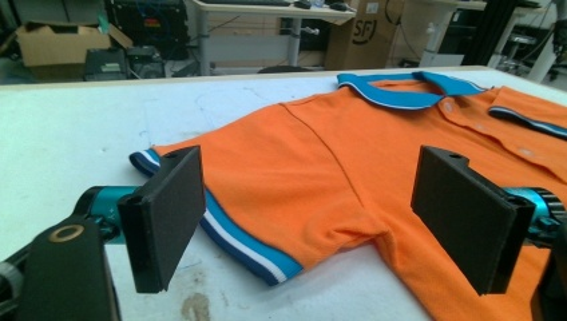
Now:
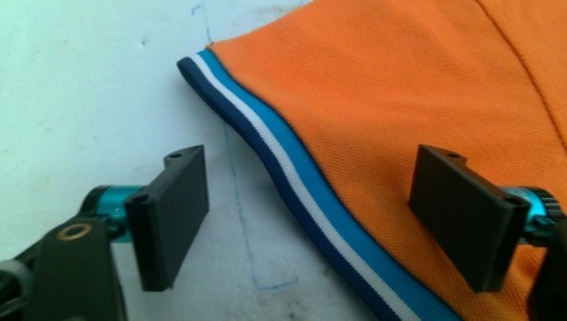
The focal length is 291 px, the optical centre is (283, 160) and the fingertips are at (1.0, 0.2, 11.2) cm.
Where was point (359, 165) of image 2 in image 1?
[240, 198]
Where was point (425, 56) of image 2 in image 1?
[282, 153]
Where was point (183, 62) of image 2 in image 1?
[134, 154]
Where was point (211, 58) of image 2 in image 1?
[153, 152]
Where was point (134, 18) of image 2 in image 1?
[98, 137]
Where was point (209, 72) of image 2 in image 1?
[151, 159]
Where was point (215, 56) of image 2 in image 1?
[155, 152]
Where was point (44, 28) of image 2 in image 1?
[28, 142]
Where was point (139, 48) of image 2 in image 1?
[101, 152]
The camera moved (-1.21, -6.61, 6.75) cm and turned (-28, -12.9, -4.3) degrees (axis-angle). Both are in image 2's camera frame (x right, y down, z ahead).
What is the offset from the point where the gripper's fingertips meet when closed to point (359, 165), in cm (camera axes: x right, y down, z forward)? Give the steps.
Same point in image 1: (240, 198)
Lens distortion: small
With the camera's turn undone = (240, 198) rotated by (28, 12.9, 4.3) degrees = (309, 50)
Disparity in y = 50 − 165 = -115 px
Pixels from centre = 50 − 160 = -110 px
Depth = (focal length × move down − pixels from centre × move ahead) / disparity = (291 × (-6.61) − (-110) × 6.75) / (-115) = (-1923.51 − (-742.5)) / (-115) = -1181.01 / (-115) = 10.3 cm
Right of the camera = (x − centre x) × depth / focal length = (359 − 283) × 10.3 / 291 = 2.7 cm
Down from the camera = (y − centre y) × depth / focal length = (165 − 160) × 10.3 / 291 = 0.2 cm
Offset = (right, down, depth) − fingertips = (2.7, 0.2, 10.3) − (1.0, 0.2, 11.2) = (1.7, 0.0, -0.9) cm
If I closed now, would that point be between the fingertips? yes
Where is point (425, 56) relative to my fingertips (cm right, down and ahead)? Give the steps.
Same point in image 1: (282, 153)
Lens distortion: small
With the camera's turn undone = (282, 153) rotated by (28, 12.9, 4.3) degrees = (362, -4)
Disparity in x = 362 − 425 = -63 px
Pixels from centre = 362 − 283 = 79 px
Depth = (focal length × move right − pixels from centre × move ahead) / disparity = (291 × (-1.21) − 79 × 6.75) / (-63) = (-352.11 − 533.25) / (-63) = -885.36 / (-63) = 14.1 cm
Right of the camera = (x − centre x) × depth / focal length = (425 − 283) × 14.1 / 291 = 6.9 cm
Down from the camera = (y − centre y) × depth / focal length = (56 − 160) × 14.1 / 291 = -5.0 cm
Offset = (right, down, depth) − fingertips = (6.9, -5.0, 14.1) − (1.0, 0.2, 11.2) = (5.9, -5.2, 2.9) cm
If I closed now, would that point be between the fingertips? no
